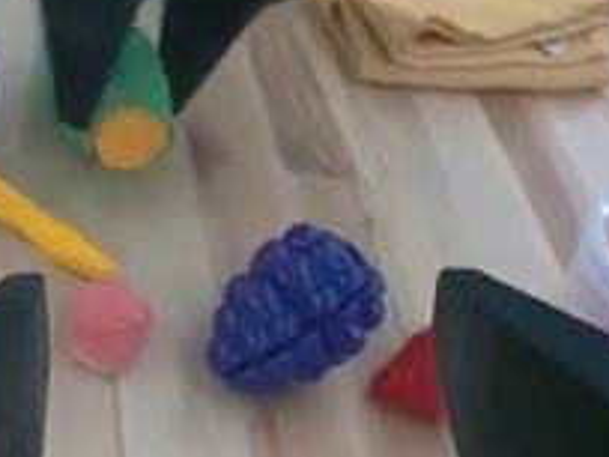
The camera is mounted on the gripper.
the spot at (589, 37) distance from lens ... 22.1 inches
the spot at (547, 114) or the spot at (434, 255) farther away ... the spot at (547, 114)
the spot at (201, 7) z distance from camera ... 15.0 inches
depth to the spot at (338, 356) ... 13.3 inches
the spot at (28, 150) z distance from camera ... 14.4 inches
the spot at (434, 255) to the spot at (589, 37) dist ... 8.0 inches
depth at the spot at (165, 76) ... 14.6 inches
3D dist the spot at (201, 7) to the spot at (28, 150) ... 3.5 inches
